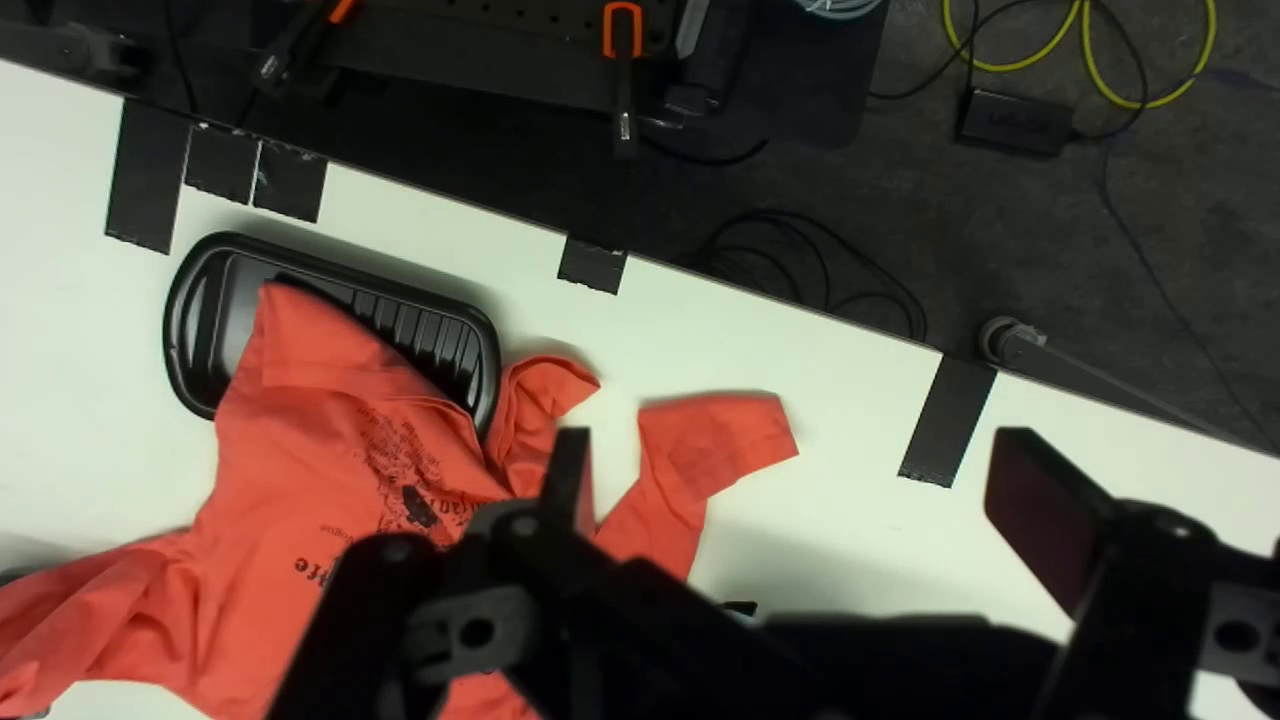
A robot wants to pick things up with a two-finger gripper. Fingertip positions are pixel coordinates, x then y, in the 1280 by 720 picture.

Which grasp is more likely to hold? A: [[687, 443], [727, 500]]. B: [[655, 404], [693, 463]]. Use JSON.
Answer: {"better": "A", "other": "finger_hits_object"}

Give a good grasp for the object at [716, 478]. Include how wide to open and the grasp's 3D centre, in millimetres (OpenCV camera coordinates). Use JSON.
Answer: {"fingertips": [[695, 444], [723, 497]], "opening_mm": 51, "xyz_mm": [54, 89, 606]}

